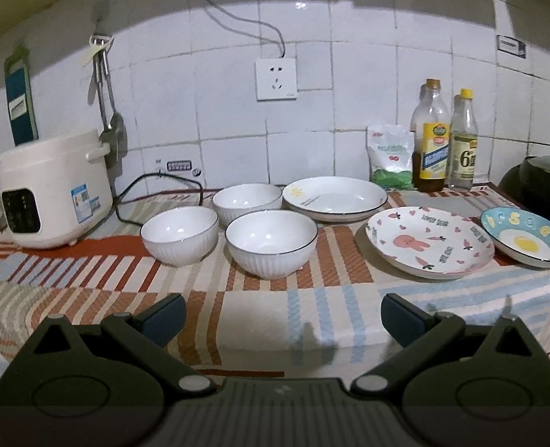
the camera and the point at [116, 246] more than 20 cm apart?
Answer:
Yes.
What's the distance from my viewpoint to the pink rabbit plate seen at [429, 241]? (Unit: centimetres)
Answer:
42.4 cm.
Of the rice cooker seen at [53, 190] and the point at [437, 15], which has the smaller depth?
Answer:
The rice cooker seen at [53, 190].
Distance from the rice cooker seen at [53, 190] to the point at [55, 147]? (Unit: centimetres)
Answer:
7.7 cm.
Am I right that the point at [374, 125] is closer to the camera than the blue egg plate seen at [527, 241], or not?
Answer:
No.
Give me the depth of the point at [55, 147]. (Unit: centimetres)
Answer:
42.2 cm.
